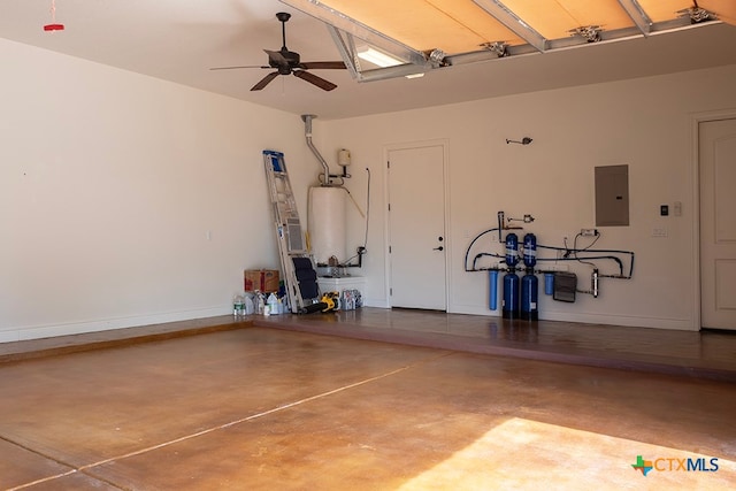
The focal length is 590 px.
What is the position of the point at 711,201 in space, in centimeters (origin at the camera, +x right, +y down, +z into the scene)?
(393, -50, 671)

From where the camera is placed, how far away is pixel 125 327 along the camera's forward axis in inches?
275

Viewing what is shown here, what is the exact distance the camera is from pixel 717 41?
5727 millimetres

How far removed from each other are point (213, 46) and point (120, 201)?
224 centimetres

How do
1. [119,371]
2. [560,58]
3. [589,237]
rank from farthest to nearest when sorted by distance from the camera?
[589,237]
[560,58]
[119,371]

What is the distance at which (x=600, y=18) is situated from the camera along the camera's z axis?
3.77 meters

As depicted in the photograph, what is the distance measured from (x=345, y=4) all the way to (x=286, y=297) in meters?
5.45

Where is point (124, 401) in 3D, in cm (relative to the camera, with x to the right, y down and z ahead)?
(-178, 114, 428)

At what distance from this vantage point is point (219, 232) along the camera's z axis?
8.09 meters

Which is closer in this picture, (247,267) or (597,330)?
(597,330)

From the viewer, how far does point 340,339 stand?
684cm

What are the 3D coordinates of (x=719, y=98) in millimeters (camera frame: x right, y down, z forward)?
(3952, -1656, 6590)

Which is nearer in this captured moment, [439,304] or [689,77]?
[689,77]

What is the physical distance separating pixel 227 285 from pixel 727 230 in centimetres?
628

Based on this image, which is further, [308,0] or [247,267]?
[247,267]

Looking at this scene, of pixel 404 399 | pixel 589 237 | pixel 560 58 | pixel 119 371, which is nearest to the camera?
pixel 404 399

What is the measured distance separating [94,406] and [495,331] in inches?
166

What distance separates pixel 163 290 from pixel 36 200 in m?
1.85

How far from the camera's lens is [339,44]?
470 cm

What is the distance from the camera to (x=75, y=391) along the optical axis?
4562mm

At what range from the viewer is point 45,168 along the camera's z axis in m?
6.25

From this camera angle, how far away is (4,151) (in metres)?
5.93

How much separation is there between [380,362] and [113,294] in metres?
3.40
